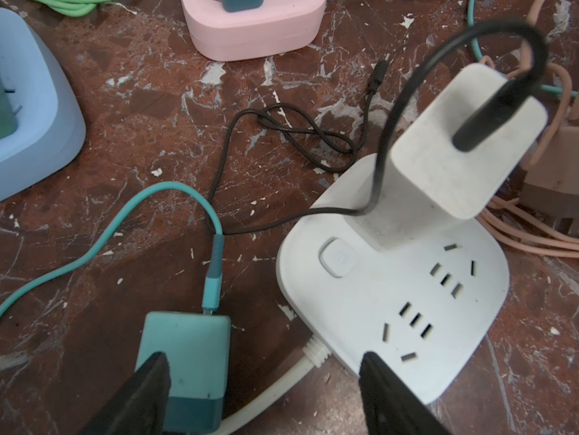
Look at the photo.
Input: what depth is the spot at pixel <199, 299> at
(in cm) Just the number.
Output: 15.3
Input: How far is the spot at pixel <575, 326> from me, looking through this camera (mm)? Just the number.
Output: 179
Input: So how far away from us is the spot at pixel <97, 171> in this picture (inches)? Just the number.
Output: 6.4
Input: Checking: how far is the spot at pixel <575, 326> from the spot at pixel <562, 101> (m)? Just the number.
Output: 0.122
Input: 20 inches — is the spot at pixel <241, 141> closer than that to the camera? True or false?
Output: True
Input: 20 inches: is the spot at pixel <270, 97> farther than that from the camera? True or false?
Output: False
